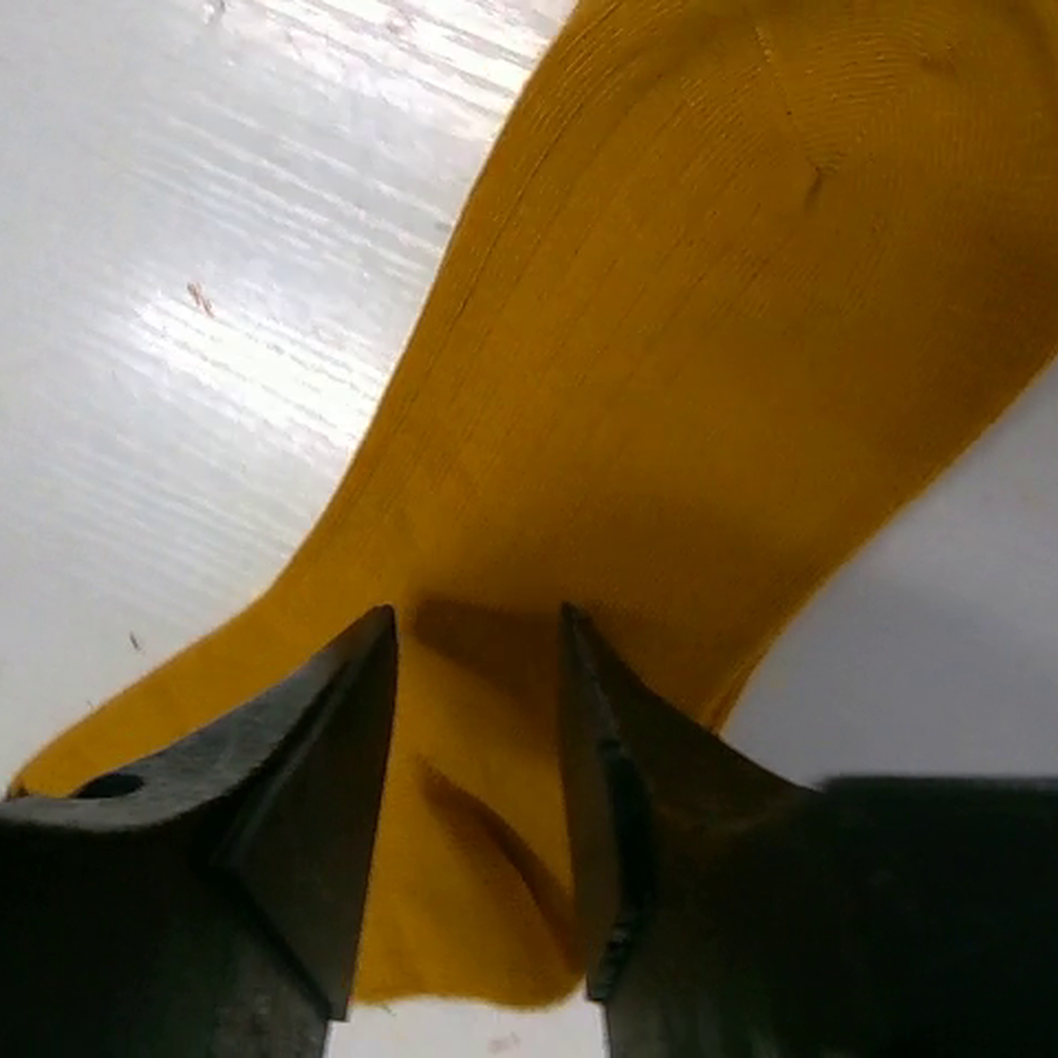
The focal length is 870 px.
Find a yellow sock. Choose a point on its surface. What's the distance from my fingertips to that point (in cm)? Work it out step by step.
Where the fingertips would meet: pixel (473, 632), depth ≈ 14.9 cm
Yellow sock: pixel (774, 241), depth ≈ 12.2 cm
Ahead = object depth − fingertip depth = 12.2 − 14.9 = -2.7 cm
Right of the fingertips ≈ 4.3 cm
Down from the fingertips ≈ -5.8 cm
Distance = √(ahead² + right² + down²) = √((-2.7)² + 4.3² + (-5.8)²) = 7.7 cm
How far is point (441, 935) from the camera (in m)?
0.169
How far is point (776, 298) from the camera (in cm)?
12.4
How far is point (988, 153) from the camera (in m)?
0.111
